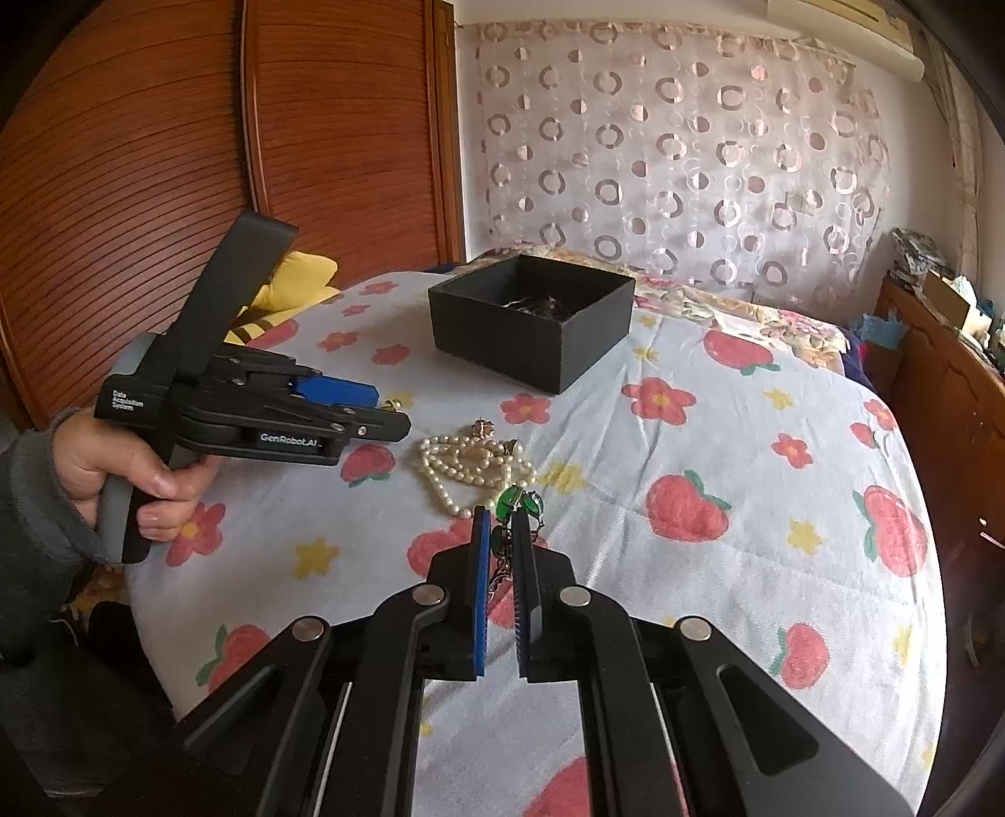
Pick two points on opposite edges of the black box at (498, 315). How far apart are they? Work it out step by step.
Actual span: about 16.1 cm
Opposite edges: (429, 301), (619, 340)
Span in pixels = sqrt((619 - 429)^2 + (340 - 301)^2) = 194 px
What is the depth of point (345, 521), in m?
0.19
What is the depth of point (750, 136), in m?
1.17
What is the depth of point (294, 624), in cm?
6.4
